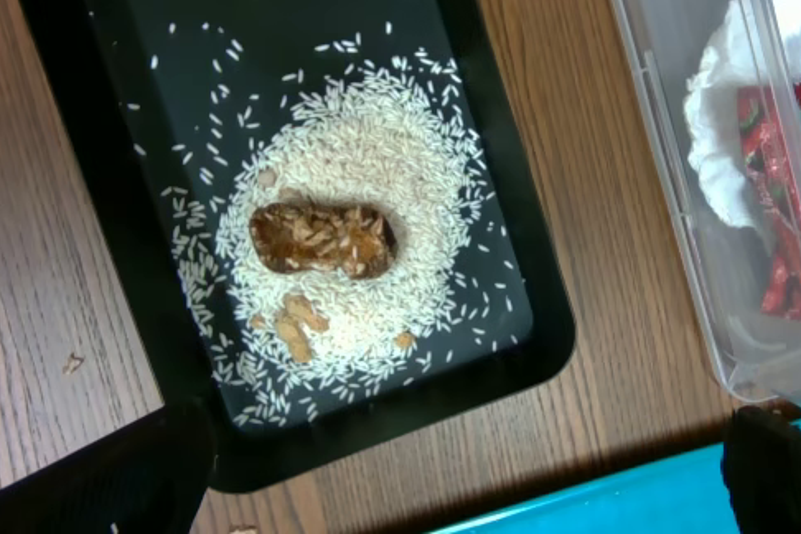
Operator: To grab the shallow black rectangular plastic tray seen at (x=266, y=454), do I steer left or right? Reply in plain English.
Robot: To line up with the shallow black rectangular plastic tray seen at (x=266, y=454), the gripper must shift left.
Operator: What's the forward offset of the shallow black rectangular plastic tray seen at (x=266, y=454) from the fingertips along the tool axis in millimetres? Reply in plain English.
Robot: Counting only the direction the gripper points, the shallow black rectangular plastic tray seen at (x=266, y=454) is ahead of the jaw tips by 121 mm.
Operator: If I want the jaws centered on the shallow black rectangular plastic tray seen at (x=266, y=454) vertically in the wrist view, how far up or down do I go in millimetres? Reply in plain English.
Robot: In the gripper's own frame, the shallow black rectangular plastic tray seen at (x=266, y=454)'s up/down displacement from the approach line is 142 mm down.
